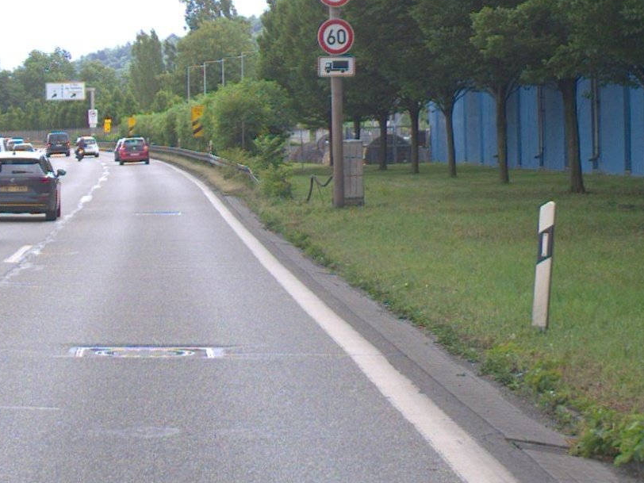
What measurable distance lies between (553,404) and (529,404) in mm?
154

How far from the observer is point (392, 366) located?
19276 mm

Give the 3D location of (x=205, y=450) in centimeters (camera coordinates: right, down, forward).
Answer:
(-59, 104, 1372)

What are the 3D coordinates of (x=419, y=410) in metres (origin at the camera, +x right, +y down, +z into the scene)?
(0.58, 0.99, 16.13)

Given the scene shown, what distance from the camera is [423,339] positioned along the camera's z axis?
73.2 feet

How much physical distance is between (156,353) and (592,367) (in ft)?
13.0

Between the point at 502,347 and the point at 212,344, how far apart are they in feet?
7.74

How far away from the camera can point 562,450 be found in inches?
562

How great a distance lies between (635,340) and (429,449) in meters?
6.19

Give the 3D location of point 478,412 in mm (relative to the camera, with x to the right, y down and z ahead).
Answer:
(916, 997, 16062)

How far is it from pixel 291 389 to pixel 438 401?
1117 mm

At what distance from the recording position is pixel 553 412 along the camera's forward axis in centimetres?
1648

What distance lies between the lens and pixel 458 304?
25320mm

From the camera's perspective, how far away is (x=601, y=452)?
13954 millimetres

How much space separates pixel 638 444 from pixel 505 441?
1044 millimetres

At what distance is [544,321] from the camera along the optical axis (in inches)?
879

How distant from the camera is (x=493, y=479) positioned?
12832 millimetres

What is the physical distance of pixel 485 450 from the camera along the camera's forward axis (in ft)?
45.8
